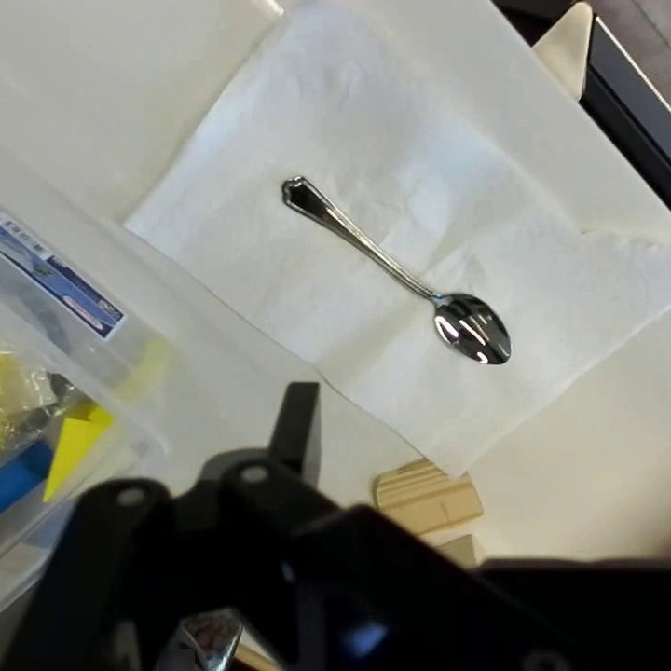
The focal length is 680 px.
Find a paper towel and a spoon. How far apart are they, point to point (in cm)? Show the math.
Paper towel: pixel (331, 290), depth ~ 41.9 cm
Spoon: pixel (397, 270), depth ~ 41.2 cm
Offset in the image plane ~ 4.2 cm
Depth offset = 41.9 - 41.2 = 0.7 cm
Distance = sqrt(offset in the image plane**2 + depth offset**2) = sqrt(4.2**2 + 0.7**2) = 4.3 cm
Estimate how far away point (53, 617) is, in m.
0.08
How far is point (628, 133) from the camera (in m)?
0.41
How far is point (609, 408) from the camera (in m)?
0.46
